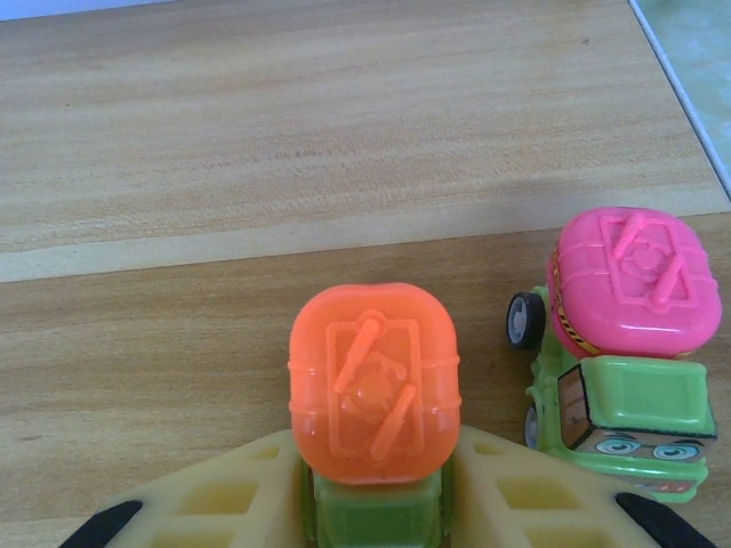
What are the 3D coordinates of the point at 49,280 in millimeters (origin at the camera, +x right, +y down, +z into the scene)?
(-89, 2, 123)

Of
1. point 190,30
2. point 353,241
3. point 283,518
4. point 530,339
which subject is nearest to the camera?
point 283,518

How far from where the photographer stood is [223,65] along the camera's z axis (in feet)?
0.51

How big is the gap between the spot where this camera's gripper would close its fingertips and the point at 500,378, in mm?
33

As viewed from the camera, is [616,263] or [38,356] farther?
[38,356]

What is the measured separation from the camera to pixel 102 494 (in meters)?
0.10

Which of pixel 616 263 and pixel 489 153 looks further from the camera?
pixel 489 153

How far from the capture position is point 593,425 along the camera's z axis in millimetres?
72

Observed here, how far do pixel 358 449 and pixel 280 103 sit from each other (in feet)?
0.39

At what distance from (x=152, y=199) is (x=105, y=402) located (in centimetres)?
5.9

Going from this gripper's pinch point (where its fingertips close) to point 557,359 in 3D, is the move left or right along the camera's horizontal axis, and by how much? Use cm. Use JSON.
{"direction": "right", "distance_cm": 3.6}

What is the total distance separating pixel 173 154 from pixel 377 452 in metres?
0.12

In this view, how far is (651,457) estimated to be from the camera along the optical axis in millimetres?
75

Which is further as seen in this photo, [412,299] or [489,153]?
[489,153]

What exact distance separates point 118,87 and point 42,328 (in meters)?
0.09

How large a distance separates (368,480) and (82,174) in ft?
0.43

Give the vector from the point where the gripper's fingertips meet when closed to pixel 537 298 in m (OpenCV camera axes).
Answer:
(0.035, -0.031, 0.003)

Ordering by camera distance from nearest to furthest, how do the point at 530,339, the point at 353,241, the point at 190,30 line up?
the point at 530,339
the point at 353,241
the point at 190,30

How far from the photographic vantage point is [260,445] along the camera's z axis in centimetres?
8.1

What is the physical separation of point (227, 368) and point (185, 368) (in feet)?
0.04

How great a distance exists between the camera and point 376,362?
0.07 meters

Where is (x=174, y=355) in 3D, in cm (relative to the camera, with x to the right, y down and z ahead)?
(-4.9, 2.0, 11.1)

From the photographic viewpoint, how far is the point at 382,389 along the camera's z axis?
0.215 ft

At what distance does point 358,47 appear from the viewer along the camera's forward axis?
0.15 meters

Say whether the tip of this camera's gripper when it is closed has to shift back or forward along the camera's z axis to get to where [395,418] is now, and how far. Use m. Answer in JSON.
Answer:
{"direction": "back", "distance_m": 0.028}

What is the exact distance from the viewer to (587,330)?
0.249 ft

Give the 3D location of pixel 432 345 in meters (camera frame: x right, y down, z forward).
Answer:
(0.010, 0.011, 0.067)
